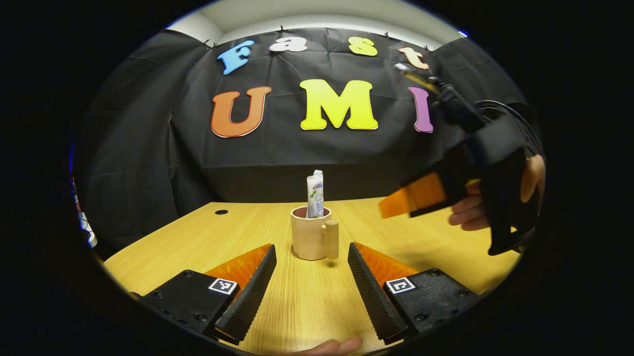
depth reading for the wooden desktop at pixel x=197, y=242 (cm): 26.5
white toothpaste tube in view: Yes
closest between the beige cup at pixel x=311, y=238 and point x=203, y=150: beige cup at pixel x=311, y=238
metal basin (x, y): Not in frame
